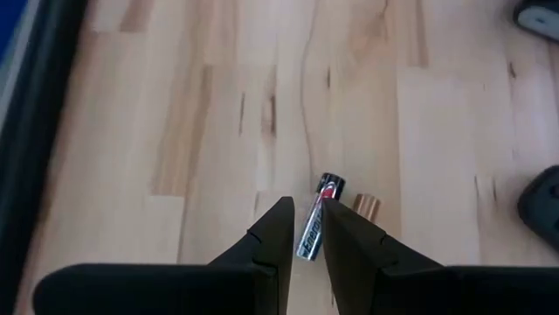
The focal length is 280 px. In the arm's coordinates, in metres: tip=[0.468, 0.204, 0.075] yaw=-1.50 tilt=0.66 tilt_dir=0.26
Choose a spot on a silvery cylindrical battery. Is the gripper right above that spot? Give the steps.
Silvery cylindrical battery: pixel (330, 185)
Where the gripper would land: (314, 221)
Error right in the image ≈ 0.010 m
Error up in the image ≈ 0.019 m
Image right, in the arm's axes = (cos(yaw), sin(yaw)) = (cos(-1.50), sin(-1.50)) = (0.071, -0.997)
Image up, in the arm's axes = (-sin(yaw), cos(yaw)) = (0.997, 0.071)
Move = error right · image right + error up · image up = 0.010 · (0.071, -0.997) + 0.019 · (0.997, 0.071) = (0.020, -0.009) m
Goal = tip + move = (0.468, 0.204) + (0.020, -0.009) = (0.488, 0.195) m
Distance to move = √(0.020² + (-0.009)²) = 0.022 m
Lined up (within 0.02 m)? 0.022 ≥ 0.02, so no
